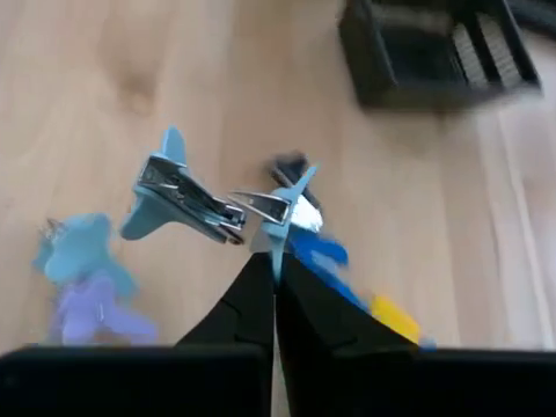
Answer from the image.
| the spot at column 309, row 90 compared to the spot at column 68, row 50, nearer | spot at column 68, row 50 |
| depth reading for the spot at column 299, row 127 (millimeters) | 283 |
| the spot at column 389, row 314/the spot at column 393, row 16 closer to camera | spot at column 389, row 314 |
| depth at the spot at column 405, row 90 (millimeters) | 273 |
